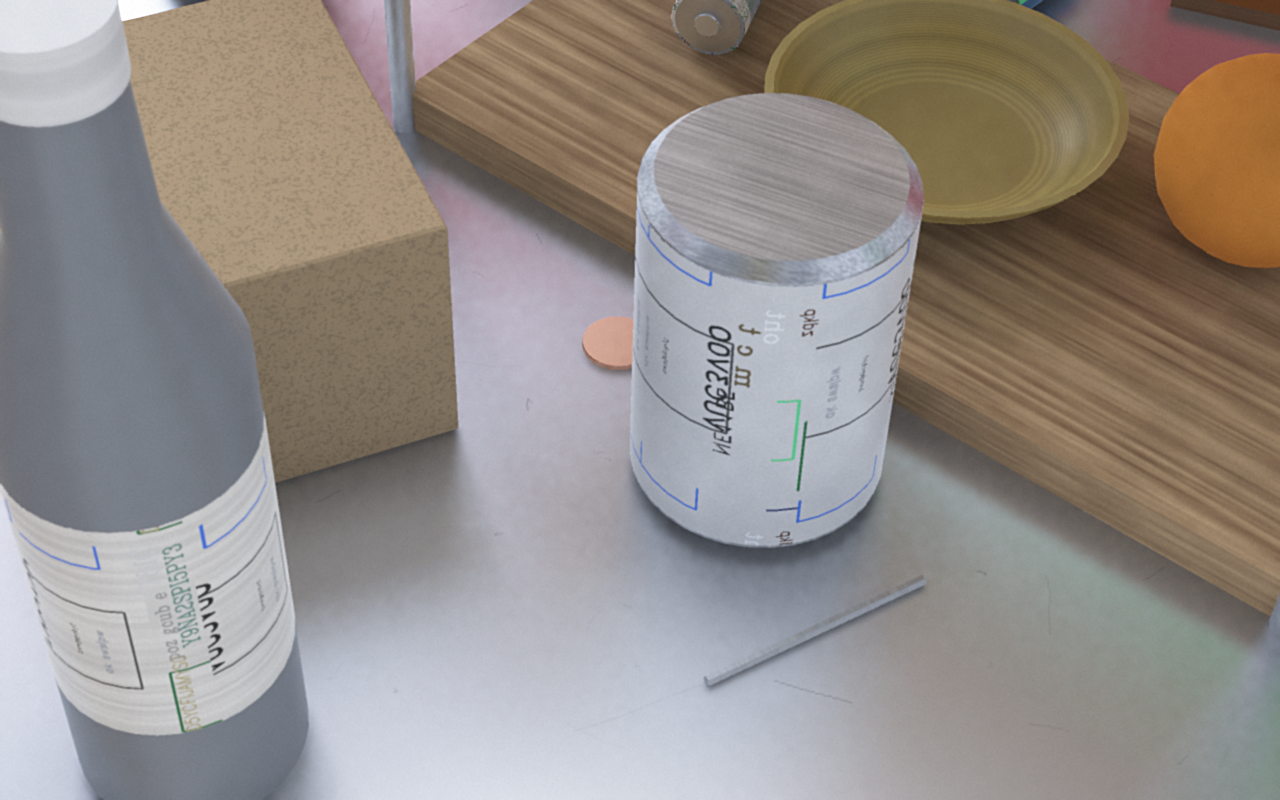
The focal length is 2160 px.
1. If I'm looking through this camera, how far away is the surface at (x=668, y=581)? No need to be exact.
60 cm
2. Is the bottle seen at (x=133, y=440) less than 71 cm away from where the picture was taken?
Yes
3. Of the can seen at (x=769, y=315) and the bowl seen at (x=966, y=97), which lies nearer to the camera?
The can
